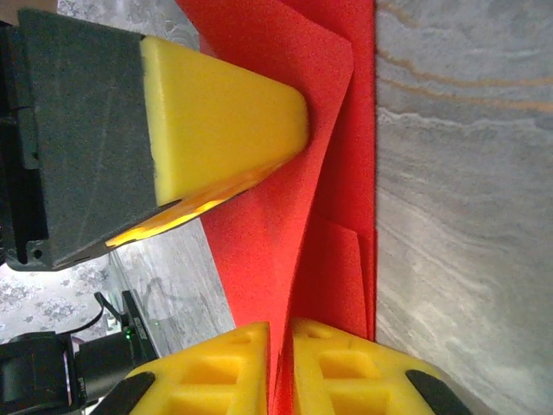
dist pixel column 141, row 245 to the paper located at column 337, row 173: 0.298 metres
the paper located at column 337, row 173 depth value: 0.081 metres
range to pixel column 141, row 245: 0.335 metres
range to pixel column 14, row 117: 0.085 metres
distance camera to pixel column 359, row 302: 0.080 metres
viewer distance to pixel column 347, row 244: 0.081 metres
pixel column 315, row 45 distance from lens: 0.078 metres
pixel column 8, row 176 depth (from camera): 0.087 metres
